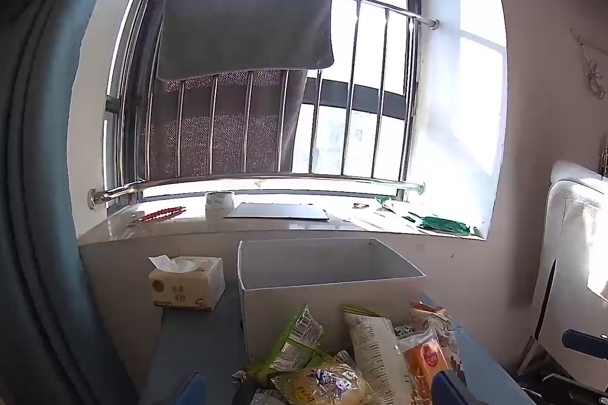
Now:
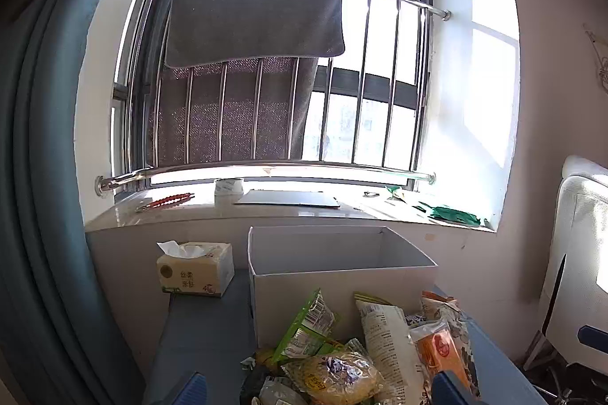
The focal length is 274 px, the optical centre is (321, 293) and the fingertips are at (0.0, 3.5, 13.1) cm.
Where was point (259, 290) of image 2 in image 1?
[248, 304]
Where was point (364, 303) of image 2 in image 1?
[352, 315]
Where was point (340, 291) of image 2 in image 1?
[328, 304]
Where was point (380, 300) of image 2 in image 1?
[368, 312]
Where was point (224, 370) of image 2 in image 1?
[216, 383]
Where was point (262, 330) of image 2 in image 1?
[252, 343]
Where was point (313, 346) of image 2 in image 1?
[302, 358]
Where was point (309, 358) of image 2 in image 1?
[298, 371]
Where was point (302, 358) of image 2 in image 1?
[291, 371]
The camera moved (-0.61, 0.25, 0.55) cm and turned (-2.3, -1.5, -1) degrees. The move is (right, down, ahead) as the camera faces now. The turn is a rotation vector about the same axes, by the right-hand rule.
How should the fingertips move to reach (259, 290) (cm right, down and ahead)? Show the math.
In image 1: (248, 304)
Lens distortion: small
Corrected for the turn = (248, 304) rotated by (2.3, 1.5, 1) degrees = (256, 292)
Parallax in x = 256 - 259 = -3 px, too small to triangulate
Depth ≈ 33.4 cm
Right of the camera = (x - centre x) * depth / focal length = (259 - 321) * 33.4 / 274 = -7.6 cm
Down from the camera = (y - centre y) * depth / focal length = (290 - 293) * 33.4 / 274 = -0.4 cm
From the fingertips = (right, down, depth) - fingertips = (-7.6, -0.4, 33.4) - (0.0, 3.5, 13.1) = (-7.6, -3.9, 20.3) cm
Between the fingers? no
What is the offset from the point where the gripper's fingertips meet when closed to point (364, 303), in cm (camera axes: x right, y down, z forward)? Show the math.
In image 1: (352, 315)
Lens distortion: small
Corrected for the turn = (352, 315) rotated by (2.3, 1.5, 1) degrees = (359, 305)
Parallax in x = 359 - 364 = -5 px, too small to triangulate
Depth ≈ 36.0 cm
Right of the camera ≈ 5.8 cm
Down from the camera ≈ 1.3 cm
From the fingertips = (right, down, depth) - fingertips = (5.8, 1.3, 36.0) - (0.0, 3.5, 13.1) = (5.8, -2.2, 22.9) cm
Between the fingers? no
